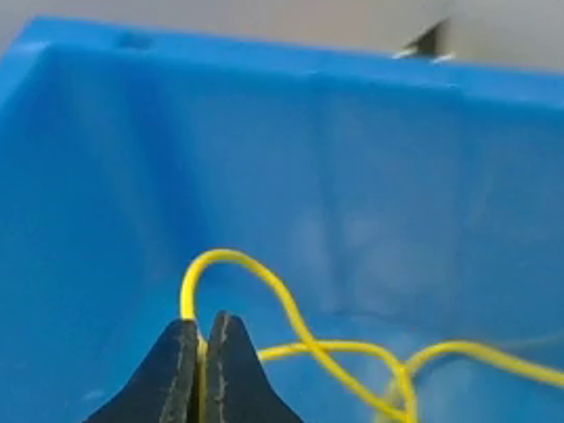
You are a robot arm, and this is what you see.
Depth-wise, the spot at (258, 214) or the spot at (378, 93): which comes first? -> The spot at (378, 93), I think.
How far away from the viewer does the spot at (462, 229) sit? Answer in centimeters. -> Looks like 23.0 centimeters.
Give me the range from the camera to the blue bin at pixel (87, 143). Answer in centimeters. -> 23.1 centimeters from the camera.
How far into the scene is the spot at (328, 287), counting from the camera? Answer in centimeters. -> Around 27.6 centimeters.
